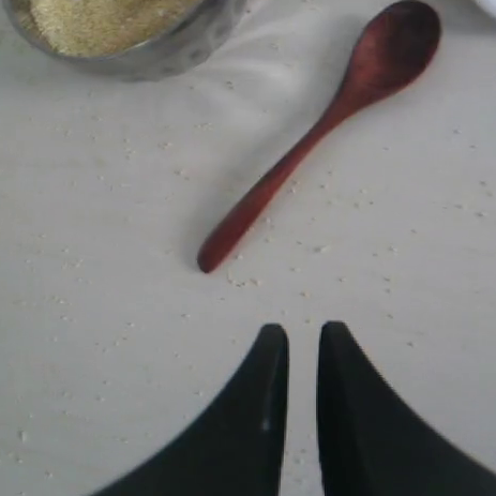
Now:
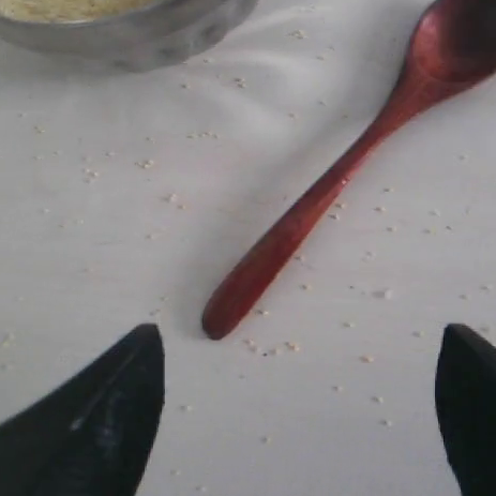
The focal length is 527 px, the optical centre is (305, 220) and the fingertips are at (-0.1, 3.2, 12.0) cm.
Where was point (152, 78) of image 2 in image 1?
[170, 82]
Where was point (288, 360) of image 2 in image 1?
[252, 290]
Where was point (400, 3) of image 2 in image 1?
[351, 19]
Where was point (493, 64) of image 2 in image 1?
[410, 75]
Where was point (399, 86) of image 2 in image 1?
[340, 90]
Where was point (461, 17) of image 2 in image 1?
[390, 35]
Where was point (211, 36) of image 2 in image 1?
[196, 58]
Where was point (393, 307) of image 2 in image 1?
[326, 260]
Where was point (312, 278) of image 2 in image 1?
[273, 234]
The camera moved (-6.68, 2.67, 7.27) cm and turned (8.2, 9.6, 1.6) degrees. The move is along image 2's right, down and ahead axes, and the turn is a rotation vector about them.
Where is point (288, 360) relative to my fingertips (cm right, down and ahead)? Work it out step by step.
In image 1: (252, 290)
Lens distortion: small
Corrected for the turn = (252, 290) rotated by (-8.2, -9.6, -1.6) degrees = (160, 375)
Disparity in x = 160 − 288 = -128 px
Pixels from centre = 160 − 305 = -145 px
Depth = (focal length × move right − pixels from centre × move ahead) / disparity = (527 × (-6.68) − (-145) × 7.27) / (-128) = (-3520.36 − (-1054.15)) / (-128) = -2466.21 / (-128) = 19.3 cm
Right of the camera = (x − centre x) × depth / focal length = (288 − 305) × 19.3 / 527 = -0.6 cm
Down from the camera = (y − centre y) × depth / focal length = (360 − 220) × 19.3 / 527 = 5.1 cm
From the fingertips = (right, down, depth) − fingertips = (-0.6, 5.1, 19.3) − (-0.1, 3.2, 12.0) = (-0.5, 1.9, 7.3) cm
Would the fingertips close on that exact spot? no
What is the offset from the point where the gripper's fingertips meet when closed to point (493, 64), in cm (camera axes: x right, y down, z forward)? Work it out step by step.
In image 1: (410, 75)
Lens distortion: small
Corrected for the turn = (410, 75) rotated by (-8.2, -9.6, -1.6) degrees = (316, 154)
Disparity in x = 316 − 493 = -177 px
Pixels from centre = 316 − 305 = 11 px
Depth = (focal length × move right − pixels from centre × move ahead) / disparity = (527 × (-6.68) − 11 × 7.27) / (-177) = (-3520.36 − 79.97) / (-177) = -3600.33 / (-177) = 20.3 cm
Right of the camera = (x − centre x) × depth / focal length = (493 − 305) × 20.3 / 527 = 7.2 cm
Down from the camera = (y − centre y) × depth / focal length = (64 − 220) × 20.3 / 527 = -6.0 cm
From the fingertips = (right, down, depth) − fingertips = (7.2, -6.0, 20.3) − (-0.1, 3.2, 12.0) = (7.3, -9.2, 8.3) cm
Would the fingertips close on that exact spot? no
